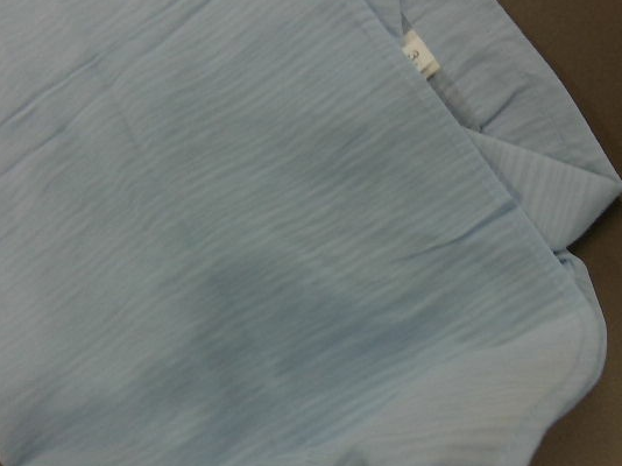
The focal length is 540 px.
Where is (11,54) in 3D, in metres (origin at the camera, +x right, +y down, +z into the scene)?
(-0.183, -0.109, 0.335)

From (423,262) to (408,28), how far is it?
12.2 centimetres

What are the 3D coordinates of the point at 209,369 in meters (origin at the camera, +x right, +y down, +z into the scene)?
(-0.058, 0.077, 0.309)

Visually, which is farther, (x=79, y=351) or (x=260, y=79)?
(x=79, y=351)

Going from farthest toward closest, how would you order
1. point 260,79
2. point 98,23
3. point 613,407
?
point 98,23, point 260,79, point 613,407

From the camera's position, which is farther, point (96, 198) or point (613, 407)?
point (96, 198)

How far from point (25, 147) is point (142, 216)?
0.09 metres

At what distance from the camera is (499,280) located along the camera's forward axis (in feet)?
0.87

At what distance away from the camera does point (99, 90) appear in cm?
32.1

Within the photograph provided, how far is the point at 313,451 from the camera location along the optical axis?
284 mm

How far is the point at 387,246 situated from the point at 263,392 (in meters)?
0.11

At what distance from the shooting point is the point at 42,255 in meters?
0.34

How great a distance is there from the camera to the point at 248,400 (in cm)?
30.2

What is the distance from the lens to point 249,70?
0.30 m

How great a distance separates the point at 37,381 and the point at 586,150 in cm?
33.9

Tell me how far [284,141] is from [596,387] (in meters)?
0.20

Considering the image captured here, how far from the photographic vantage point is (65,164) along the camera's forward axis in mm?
330

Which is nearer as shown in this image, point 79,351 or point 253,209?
point 253,209

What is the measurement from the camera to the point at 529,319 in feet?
0.85

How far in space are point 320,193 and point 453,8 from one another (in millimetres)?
117

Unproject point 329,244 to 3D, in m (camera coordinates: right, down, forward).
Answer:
(0.010, 0.006, 0.288)

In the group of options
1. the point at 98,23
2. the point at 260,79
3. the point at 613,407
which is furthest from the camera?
the point at 98,23

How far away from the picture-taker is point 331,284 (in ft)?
0.95
